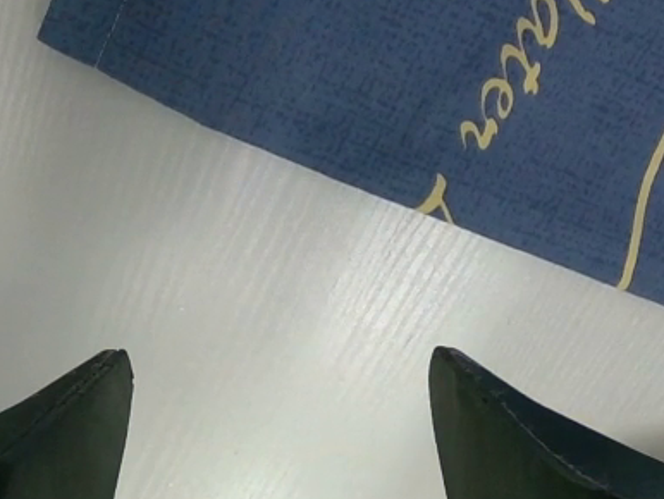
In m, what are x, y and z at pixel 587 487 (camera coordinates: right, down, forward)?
(0.028, 0.026, 0.075)

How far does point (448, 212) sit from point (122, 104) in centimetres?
11.8

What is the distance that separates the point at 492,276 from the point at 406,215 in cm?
4.4

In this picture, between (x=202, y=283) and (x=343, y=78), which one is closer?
(x=343, y=78)

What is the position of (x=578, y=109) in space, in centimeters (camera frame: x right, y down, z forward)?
(8.4, -4.8, 24.1)

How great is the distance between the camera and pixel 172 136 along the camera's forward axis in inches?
8.79

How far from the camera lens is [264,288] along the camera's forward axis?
9.84 inches

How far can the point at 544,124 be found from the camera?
240 millimetres

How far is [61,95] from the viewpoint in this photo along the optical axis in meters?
0.212

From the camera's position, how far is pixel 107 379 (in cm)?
12.5

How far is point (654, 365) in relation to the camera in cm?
29.2

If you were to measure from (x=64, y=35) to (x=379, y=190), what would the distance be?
11.4 cm

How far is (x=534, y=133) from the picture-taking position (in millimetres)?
241

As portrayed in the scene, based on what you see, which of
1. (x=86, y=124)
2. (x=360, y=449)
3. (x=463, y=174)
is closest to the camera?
(x=86, y=124)

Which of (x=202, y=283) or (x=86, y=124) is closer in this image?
(x=86, y=124)

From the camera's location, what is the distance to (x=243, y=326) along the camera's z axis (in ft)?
0.835

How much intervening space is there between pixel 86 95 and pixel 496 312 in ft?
0.562

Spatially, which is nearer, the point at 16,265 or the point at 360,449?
the point at 16,265

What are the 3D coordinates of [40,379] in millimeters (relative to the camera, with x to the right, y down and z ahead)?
(-113, 50, 250)

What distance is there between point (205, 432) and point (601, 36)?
20.6 centimetres

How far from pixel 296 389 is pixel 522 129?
0.425ft

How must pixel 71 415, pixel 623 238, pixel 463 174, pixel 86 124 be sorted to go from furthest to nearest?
pixel 623 238
pixel 463 174
pixel 86 124
pixel 71 415

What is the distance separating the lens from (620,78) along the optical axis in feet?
0.785
